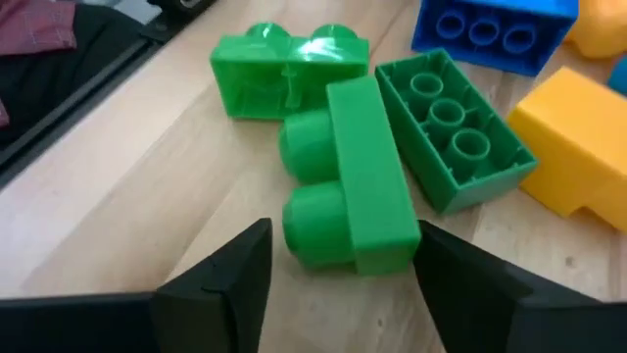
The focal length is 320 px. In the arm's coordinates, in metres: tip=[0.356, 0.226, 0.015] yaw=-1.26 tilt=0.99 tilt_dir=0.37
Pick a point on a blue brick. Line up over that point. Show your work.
Blue brick: pixel (491, 28)
Spot straight below the gripper: (345, 232)
Offset right in the image ≈ 0.072 m
Offset up in the image ≈ 0.094 m
Image right, in the arm's axes = (cos(yaw), sin(yaw)) = (cos(-1.26), sin(-1.26)) = (0.306, -0.952)
Image up, in the arm's axes = (-sin(yaw), cos(yaw)) = (0.952, 0.306)
Move = offset right * image right + offset up * image up = 0.072 * (0.306, -0.952) + 0.094 * (0.952, 0.306) = (0.112, -0.040) m
New position = tip + move = (0.356, 0.226) + (0.112, -0.040) = (0.468, 0.186) m
Distance to move = sqrt(0.112^2 + (-0.040)^2) = 0.119 m
Already lined up (within 0.02 m)? 0.119 >= 0.02, so no
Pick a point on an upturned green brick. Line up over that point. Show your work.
Upturned green brick: pixel (451, 142)
Spot straight below the gripper: (345, 232)
Offset right in the image ≈ 0.038 m
Offset up in the image ≈ 0.026 m
Image right, in the arm's axes = (cos(yaw), sin(yaw)) = (cos(-1.26), sin(-1.26)) = (0.306, -0.952)
Image up, in the arm's axes = (-sin(yaw), cos(yaw)) = (0.952, 0.306)
Move = offset right * image right + offset up * image up = 0.038 * (0.306, -0.952) + 0.026 * (0.952, 0.306) = (0.036, -0.028) m
New position = tip + move = (0.356, 0.226) + (0.036, -0.028) = (0.392, 0.198) m
Distance to move = sqrt(0.036^2 + (-0.028)^2) = 0.046 m
Already lined up (within 0.02 m)? 0.046 >= 0.02, so no
